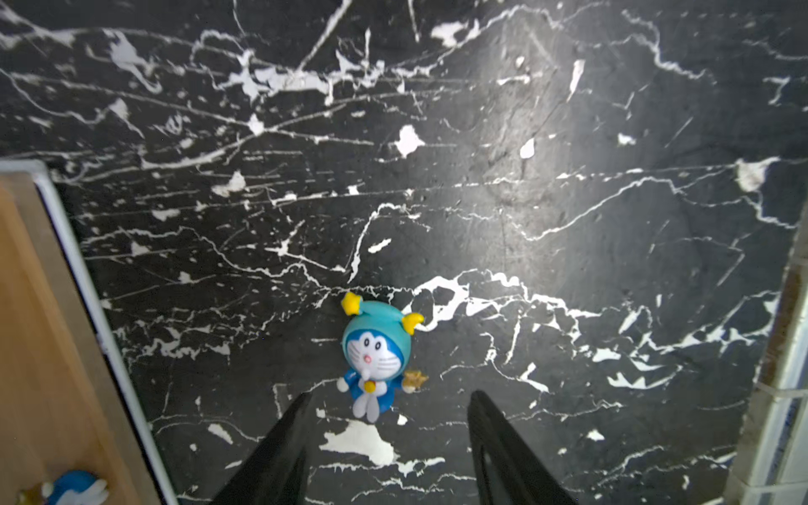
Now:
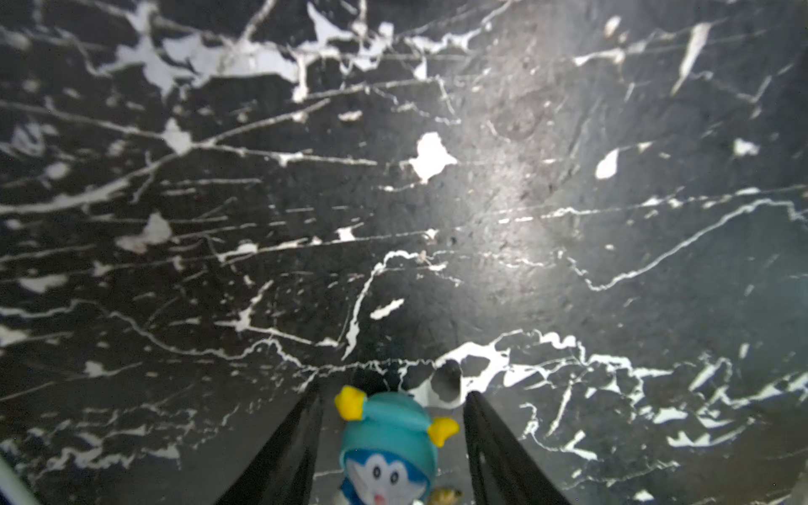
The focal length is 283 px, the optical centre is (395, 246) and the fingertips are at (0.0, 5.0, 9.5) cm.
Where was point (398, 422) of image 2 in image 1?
[383, 314]
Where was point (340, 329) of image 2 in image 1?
[347, 259]
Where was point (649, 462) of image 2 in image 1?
[595, 400]
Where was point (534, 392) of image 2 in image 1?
[490, 323]
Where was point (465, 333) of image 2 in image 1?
[435, 269]
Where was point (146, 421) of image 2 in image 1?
[211, 321]
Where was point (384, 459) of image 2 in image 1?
[372, 334]
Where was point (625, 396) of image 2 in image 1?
[565, 333]
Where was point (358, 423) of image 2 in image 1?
[356, 316]
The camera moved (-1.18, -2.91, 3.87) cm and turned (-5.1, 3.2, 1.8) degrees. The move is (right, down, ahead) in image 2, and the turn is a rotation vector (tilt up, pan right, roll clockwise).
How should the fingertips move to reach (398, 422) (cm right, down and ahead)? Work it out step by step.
Same point in image 1: (383, 314)
Lens distortion: small
With the camera's turn undone = (383, 314) rotated by (5.1, -3.2, -1.8) degrees = (369, 289)
Parallax in y = 289 - 422 = -133 px
Pixels from centre = 289 - 246 = 43 px
Depth = (focal length × move down - pixels from centre × move ahead) / parallax = (283 × (-2.91) - 43 × 3.87) / (-133) = (-823.53 - 166.41) / (-133) = -989.94 / (-133) = 7.4 cm
Right of the camera ≈ 0.1 cm
Down from the camera ≈ 4.3 cm
From the fingertips = (right, down, depth) - fingertips = (0.1, 4.3, 7.4) - (0.0, 5.0, 9.5) = (0.1, -0.7, -2.1) cm
Is that point where the fingertips would close? maybe
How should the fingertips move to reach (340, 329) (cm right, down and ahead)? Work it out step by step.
Same point in image 1: (347, 259)
Lens distortion: small
With the camera's turn undone = (347, 259) rotated by (5.1, -3.2, -1.8) degrees = (331, 236)
Parallax in y = 236 - 329 = -93 px
Pixels from centre = 236 - 246 = -10 px
Depth = (focal length × move down - pixels from centre × move ahead) / parallax = (283 × (-2.91) - (-10) × 3.87) / (-93) = (-823.53 - (-38.7)) / (-93) = -784.83 / (-93) = 8.4 cm
Right of the camera ≈ -1.6 cm
Down from the camera ≈ 2.3 cm
From the fingertips = (right, down, depth) - fingertips = (-1.6, 2.3, 8.4) - (0.0, 5.0, 9.5) = (-1.6, -2.7, -1.1) cm
Is that point where the fingertips would close? no
